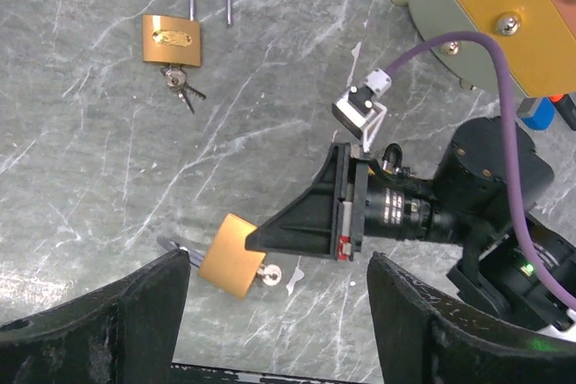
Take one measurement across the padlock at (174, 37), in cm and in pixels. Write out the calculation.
Real size ≈ 5.6 cm
Edge pixels: (143, 37), (200, 37)
Apparent size = 200 - 143 = 57 px
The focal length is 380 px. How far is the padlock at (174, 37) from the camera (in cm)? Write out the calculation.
Depth = focal length × real size / apparent size = 380 × 5.6 / 57 = 37.3 cm
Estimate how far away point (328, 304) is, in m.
0.495
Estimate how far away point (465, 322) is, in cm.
8.1
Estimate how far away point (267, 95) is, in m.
0.438
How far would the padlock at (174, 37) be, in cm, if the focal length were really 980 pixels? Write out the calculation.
Depth = focal length × real size / apparent size = 980 × 5.6 / 57 = 96.3 cm
